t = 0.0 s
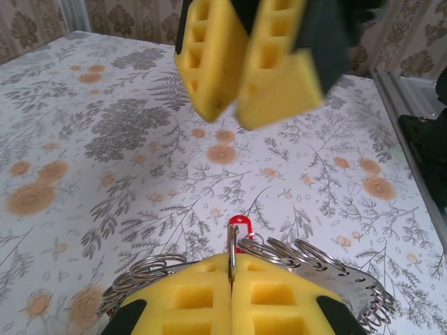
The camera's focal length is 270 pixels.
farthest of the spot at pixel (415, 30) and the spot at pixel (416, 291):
the spot at pixel (415, 30)
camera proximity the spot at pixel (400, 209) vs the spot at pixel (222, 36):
the spot at pixel (222, 36)
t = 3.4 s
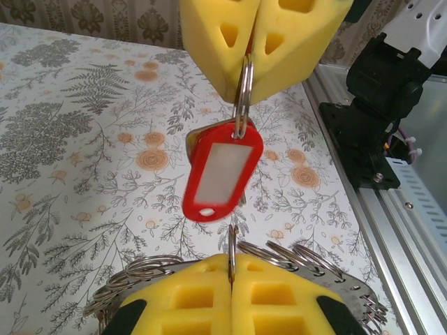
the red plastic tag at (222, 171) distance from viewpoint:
9.1 cm
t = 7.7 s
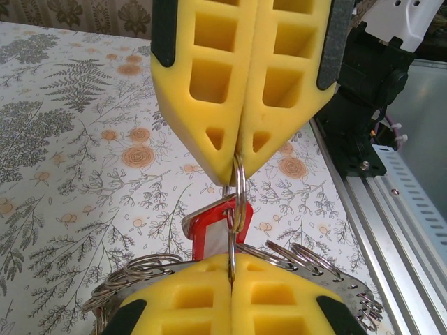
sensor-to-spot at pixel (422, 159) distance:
42.4 cm
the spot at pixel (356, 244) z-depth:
29.9 cm
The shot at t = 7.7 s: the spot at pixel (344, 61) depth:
35.1 cm
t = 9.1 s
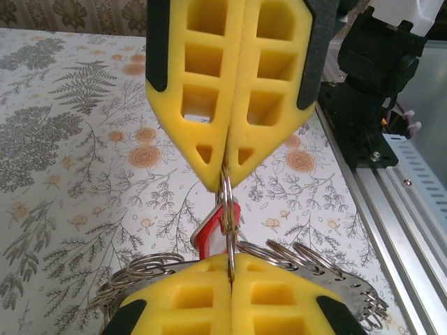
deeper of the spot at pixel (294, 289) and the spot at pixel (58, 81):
the spot at pixel (58, 81)
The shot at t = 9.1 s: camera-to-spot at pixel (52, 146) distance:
34.3 cm
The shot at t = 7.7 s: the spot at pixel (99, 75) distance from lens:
45.3 cm
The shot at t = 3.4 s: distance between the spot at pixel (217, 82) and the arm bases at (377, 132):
37.9 cm
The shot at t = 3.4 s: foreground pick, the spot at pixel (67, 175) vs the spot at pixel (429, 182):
the spot at pixel (67, 175)
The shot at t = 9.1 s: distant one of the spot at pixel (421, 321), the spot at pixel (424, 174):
the spot at pixel (424, 174)
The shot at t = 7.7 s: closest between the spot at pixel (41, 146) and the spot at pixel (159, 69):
the spot at pixel (159, 69)
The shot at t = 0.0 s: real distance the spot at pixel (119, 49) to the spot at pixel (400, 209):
60.3 cm
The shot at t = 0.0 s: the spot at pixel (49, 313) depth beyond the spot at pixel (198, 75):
7.6 cm
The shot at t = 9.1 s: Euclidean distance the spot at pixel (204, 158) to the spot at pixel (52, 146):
33.5 cm
